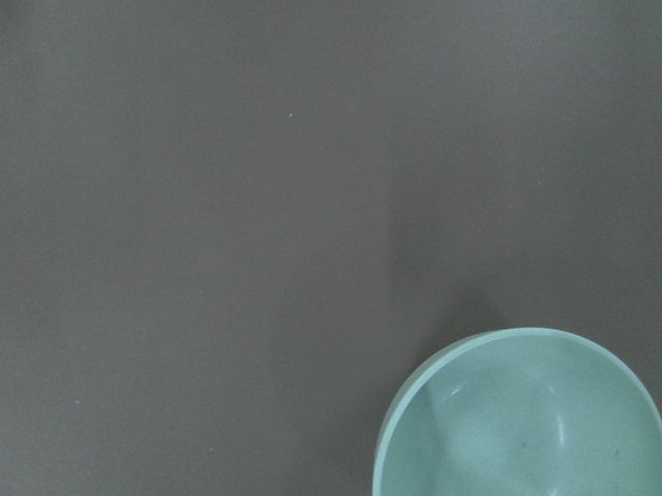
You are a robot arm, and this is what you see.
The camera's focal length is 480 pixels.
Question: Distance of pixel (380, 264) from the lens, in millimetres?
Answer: 260

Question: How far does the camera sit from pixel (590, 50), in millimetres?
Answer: 274

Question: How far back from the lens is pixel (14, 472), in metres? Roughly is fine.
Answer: 0.24

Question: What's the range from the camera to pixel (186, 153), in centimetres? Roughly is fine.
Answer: 25

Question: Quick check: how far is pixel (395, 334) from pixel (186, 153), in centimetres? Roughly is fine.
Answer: 15

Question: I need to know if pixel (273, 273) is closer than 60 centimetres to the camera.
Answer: Yes.

